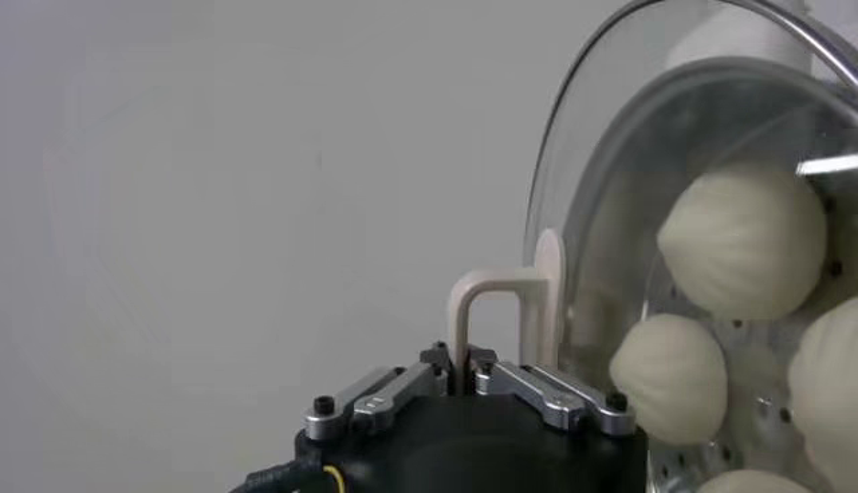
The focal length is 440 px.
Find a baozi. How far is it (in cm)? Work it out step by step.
Location: (744, 240)
Endpoints: (703, 308), (793, 173)
Size in pixels = √((793 - 703)² + (308 - 173)²) = 162 px
Physical size ≈ 7.5 cm
Distance = focal length × physical size / size in pixels = 440 × 7.5 / 162 = 20.4 cm
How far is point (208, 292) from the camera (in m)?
0.539
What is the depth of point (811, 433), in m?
0.143
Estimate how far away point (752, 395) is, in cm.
22.7
